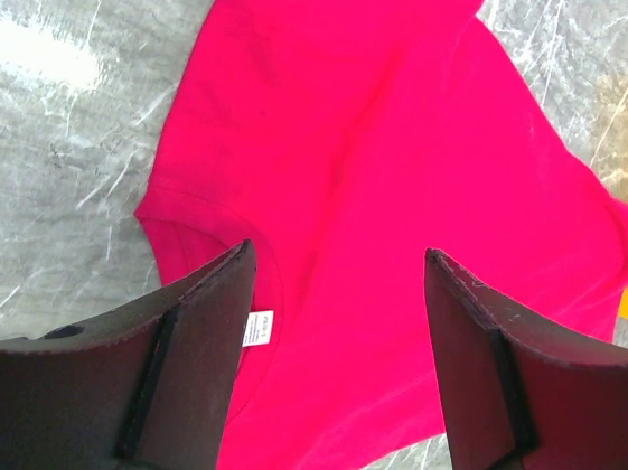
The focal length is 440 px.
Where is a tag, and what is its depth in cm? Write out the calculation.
Position in the image: (258, 335)
Edges: (256, 345), (260, 313)
Size in the image = √((260 - 256)² + (345 - 313)²) = 32 px
Physical size ≈ 2.4 cm
Depth = focal length × physical size / size in the image = 440 × 2.4 / 32 = 33.0 cm
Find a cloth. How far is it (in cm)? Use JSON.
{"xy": [354, 129], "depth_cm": 32.0}
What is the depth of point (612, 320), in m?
0.61
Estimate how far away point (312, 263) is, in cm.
32.2
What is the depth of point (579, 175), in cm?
49.6
